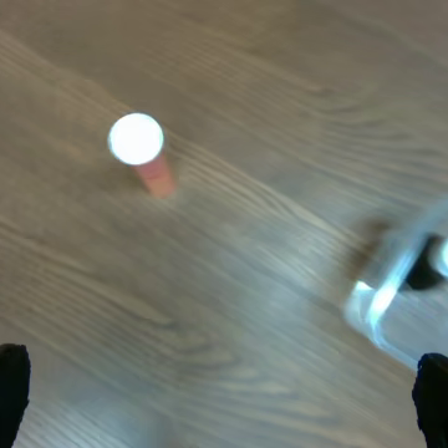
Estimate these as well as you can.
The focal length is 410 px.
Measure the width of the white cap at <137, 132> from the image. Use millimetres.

About 36 mm

